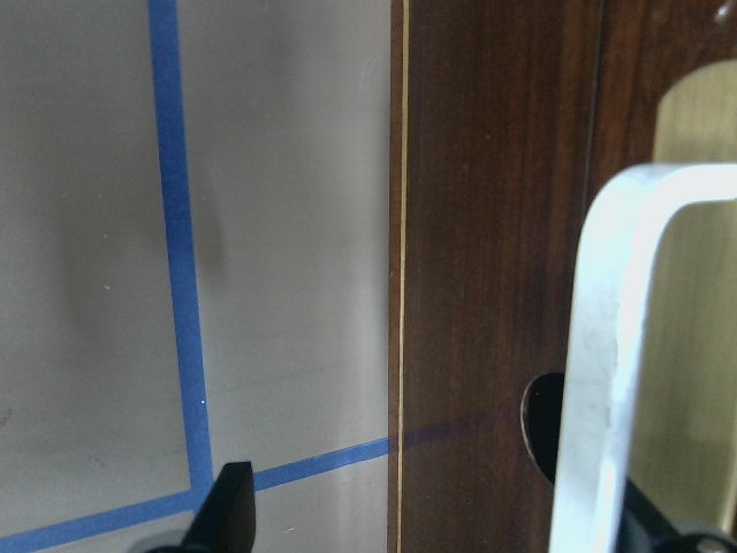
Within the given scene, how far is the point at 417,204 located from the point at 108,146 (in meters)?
0.123

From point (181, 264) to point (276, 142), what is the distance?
6.5 cm

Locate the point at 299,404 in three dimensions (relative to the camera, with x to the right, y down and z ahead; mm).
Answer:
(-34, 60, 256)

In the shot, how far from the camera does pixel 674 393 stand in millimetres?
126

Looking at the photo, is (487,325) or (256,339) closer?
(487,325)

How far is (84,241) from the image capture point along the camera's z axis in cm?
20.0

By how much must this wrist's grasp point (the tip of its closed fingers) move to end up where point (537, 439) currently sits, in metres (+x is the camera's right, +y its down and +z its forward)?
(0.044, -0.003, 0.020)

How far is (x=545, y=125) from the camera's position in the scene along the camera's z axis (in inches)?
6.38

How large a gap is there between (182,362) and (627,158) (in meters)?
0.183

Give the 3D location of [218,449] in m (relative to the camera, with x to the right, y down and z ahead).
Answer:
(-0.069, 0.077, 0.241)

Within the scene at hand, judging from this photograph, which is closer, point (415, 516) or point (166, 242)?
point (166, 242)

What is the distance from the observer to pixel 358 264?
256mm

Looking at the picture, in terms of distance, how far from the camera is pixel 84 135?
0.193 m

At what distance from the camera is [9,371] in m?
0.197

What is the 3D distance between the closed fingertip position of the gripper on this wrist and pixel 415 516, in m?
0.122

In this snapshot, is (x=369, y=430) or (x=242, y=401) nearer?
(x=242, y=401)

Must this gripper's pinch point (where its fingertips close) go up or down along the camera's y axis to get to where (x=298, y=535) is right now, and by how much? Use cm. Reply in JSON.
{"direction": "down", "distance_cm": 7.2}

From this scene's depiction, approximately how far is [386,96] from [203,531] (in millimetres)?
195

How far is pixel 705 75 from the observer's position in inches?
4.50

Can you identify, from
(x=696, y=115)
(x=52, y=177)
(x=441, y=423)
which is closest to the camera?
(x=696, y=115)

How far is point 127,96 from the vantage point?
0.648 feet

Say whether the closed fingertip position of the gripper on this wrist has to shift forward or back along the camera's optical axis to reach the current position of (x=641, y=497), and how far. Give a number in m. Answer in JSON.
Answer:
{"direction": "back", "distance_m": 0.040}

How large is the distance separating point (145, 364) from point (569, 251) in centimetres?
16.9

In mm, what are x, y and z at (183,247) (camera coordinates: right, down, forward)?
(-76, -13, 217)

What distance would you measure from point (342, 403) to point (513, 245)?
0.129m

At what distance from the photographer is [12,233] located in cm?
18.9

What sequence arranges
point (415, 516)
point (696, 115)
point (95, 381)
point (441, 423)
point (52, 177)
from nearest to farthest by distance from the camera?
point (696, 115), point (52, 177), point (95, 381), point (441, 423), point (415, 516)
